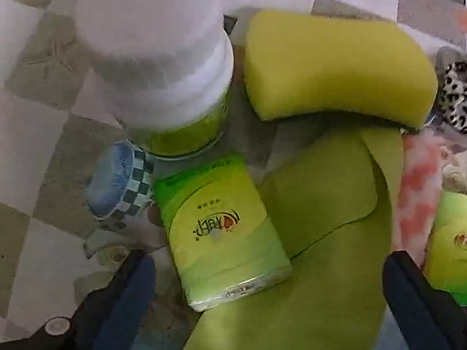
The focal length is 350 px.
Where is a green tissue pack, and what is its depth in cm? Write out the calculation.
Position in the image: (225, 231)
Edge pixels: (190, 169), (245, 296)
Size in the image = √((245 − 190)² + (296 − 169)²) = 138 px
True size ≈ 6.4 cm
Distance from the camera = focal length × true size / size in the image = 350 × 6.4 / 138 = 16.2 cm
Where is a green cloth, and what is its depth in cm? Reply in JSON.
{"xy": [314, 285], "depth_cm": 13.7}
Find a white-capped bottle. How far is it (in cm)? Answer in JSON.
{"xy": [159, 55], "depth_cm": 9.5}
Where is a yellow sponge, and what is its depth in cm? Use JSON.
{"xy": [337, 69], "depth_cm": 16.1}
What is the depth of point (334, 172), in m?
0.163
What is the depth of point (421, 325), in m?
0.082
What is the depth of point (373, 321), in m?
0.119
